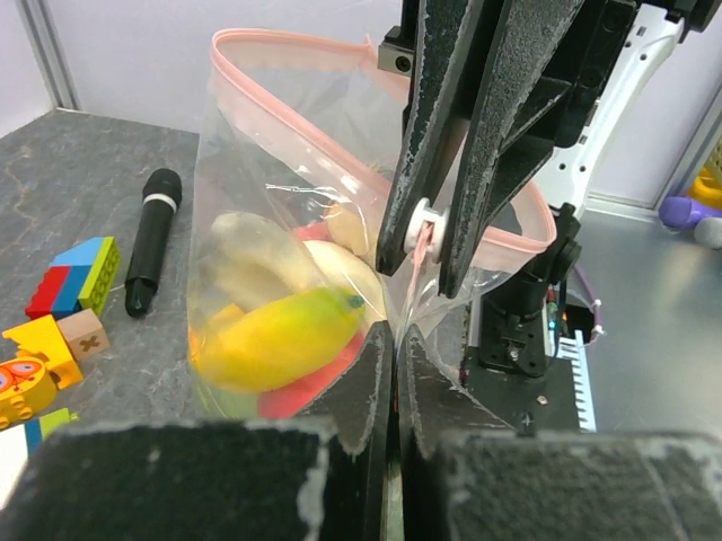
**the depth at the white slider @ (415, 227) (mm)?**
Roughly 118 millimetres from the viewpoint.

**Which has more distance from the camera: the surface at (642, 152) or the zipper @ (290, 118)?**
I think the surface at (642, 152).

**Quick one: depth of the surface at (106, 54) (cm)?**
Around 81.5 centimetres.

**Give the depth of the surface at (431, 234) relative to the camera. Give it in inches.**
Somewhere near 4.7 inches.

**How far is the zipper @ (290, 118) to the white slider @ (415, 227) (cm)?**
Close to 6.3 centimetres.

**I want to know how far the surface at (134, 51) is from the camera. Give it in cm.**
Estimated at 79.9 centimetres.

